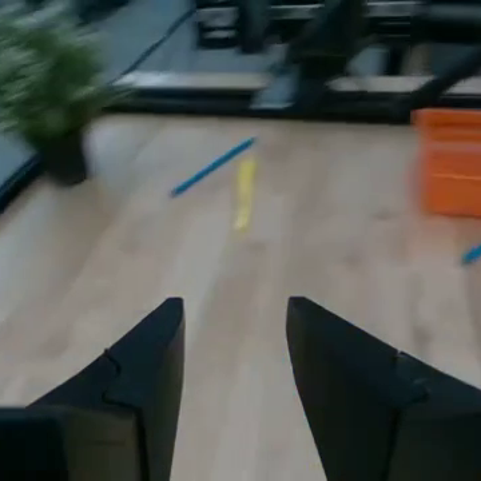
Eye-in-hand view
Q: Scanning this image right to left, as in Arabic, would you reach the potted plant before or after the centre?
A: After.
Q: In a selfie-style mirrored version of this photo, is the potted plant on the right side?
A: Yes.
